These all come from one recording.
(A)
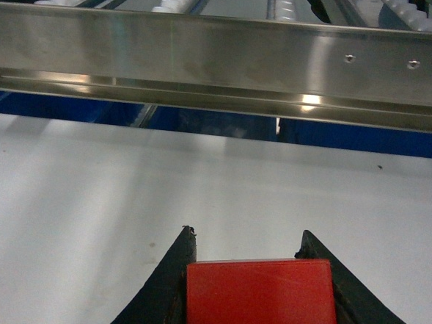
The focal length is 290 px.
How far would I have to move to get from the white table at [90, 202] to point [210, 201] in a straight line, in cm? 15
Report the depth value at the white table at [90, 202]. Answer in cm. 36
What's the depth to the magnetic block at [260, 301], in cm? 6
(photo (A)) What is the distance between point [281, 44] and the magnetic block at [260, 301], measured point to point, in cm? 25
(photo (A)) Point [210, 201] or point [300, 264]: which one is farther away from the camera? point [210, 201]
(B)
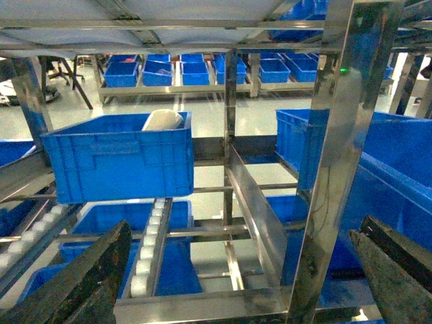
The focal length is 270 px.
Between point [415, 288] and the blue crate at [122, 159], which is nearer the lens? point [415, 288]
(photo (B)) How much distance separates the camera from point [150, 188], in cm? 63
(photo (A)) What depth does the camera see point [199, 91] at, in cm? 33
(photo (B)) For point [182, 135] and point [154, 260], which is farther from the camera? point [182, 135]
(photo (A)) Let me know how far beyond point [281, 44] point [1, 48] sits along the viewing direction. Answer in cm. 5
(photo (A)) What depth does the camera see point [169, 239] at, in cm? 33
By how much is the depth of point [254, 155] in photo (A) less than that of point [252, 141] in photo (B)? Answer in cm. 61
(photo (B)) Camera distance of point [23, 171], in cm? 84
